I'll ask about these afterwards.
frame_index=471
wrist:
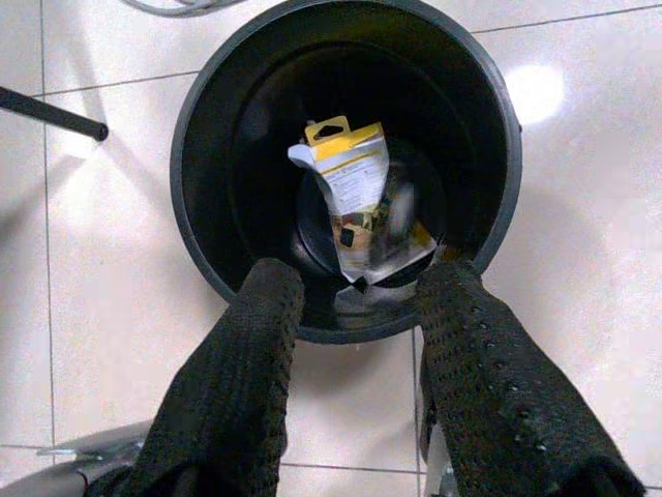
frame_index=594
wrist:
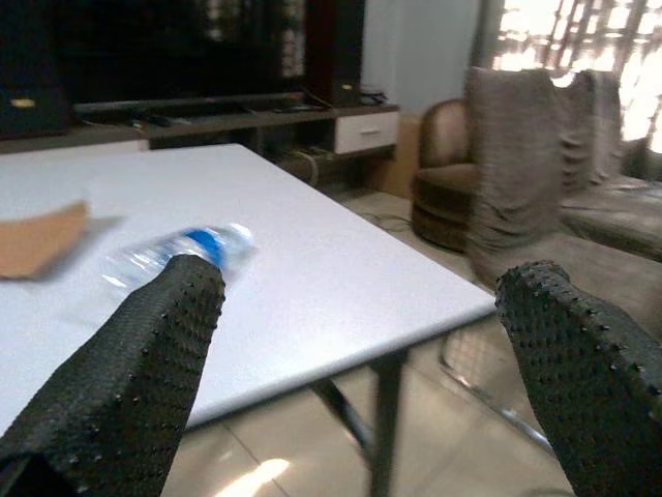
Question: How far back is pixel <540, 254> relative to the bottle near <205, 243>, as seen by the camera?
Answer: About 71.5 cm

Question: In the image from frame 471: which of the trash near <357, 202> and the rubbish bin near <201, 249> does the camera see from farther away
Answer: The trash

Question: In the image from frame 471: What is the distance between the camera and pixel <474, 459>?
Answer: About 6.6 cm

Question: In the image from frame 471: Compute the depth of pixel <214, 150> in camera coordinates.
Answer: About 35.5 cm

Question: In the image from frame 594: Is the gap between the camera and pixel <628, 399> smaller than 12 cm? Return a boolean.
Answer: True

